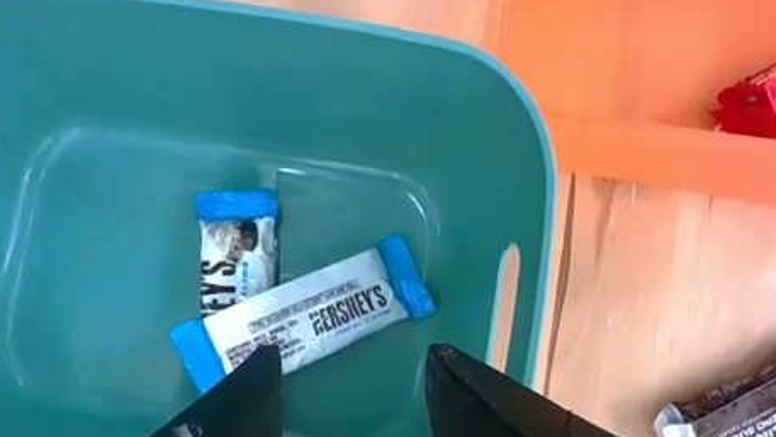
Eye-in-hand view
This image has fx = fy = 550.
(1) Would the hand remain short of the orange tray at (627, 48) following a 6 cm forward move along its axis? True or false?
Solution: true
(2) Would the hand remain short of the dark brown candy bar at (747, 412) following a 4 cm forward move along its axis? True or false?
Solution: true
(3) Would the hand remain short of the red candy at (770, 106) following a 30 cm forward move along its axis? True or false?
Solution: false
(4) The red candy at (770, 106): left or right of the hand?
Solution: right
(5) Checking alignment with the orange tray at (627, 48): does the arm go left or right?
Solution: right
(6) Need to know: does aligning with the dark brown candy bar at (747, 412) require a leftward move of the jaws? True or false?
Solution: false
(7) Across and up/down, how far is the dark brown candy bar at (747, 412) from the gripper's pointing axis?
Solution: right: 14.5 cm; down: 5.8 cm
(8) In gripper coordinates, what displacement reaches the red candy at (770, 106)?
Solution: right: 14.9 cm; up: 4.5 cm; forward: 10.6 cm
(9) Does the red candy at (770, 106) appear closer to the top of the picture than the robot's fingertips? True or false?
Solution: true
